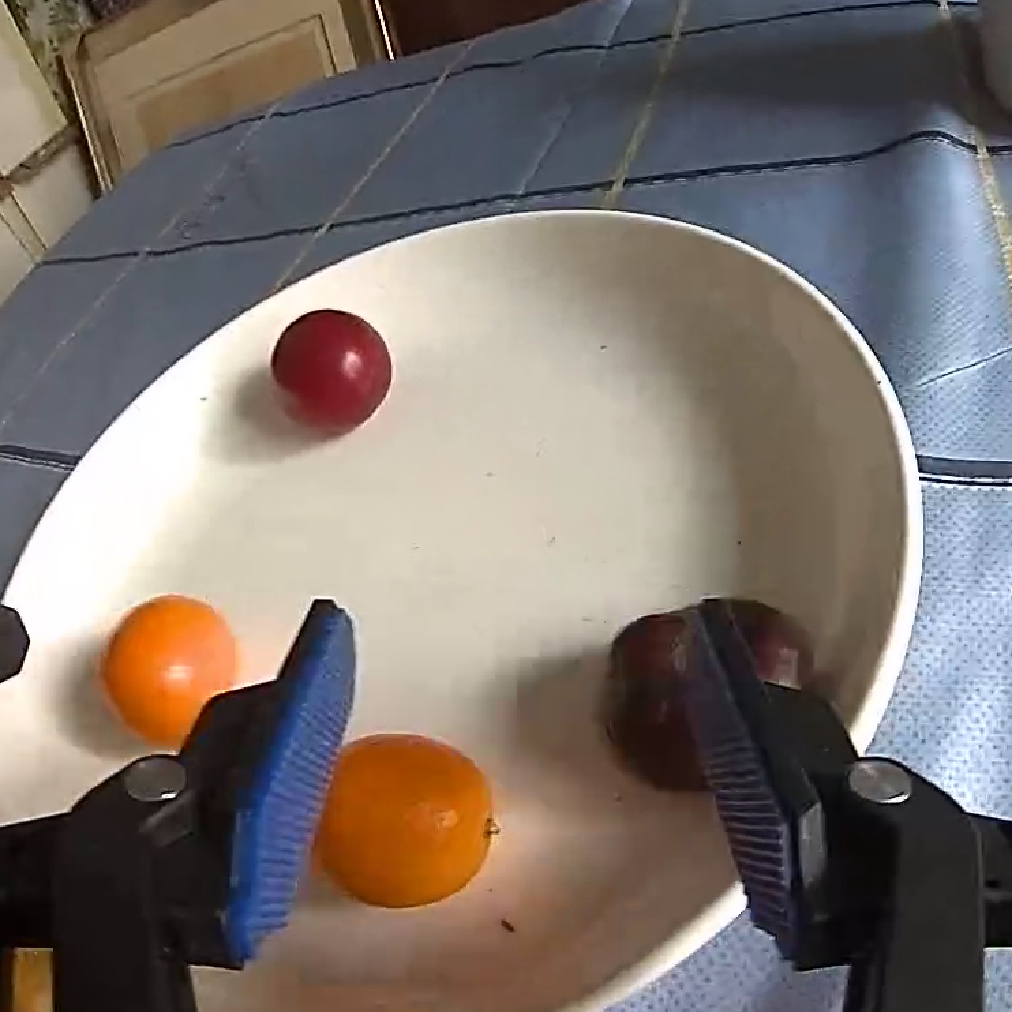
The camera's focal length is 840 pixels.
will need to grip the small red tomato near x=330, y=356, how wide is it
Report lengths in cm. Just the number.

3.9

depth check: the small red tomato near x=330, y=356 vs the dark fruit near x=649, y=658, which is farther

small red tomato

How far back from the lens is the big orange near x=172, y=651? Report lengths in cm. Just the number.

19.5

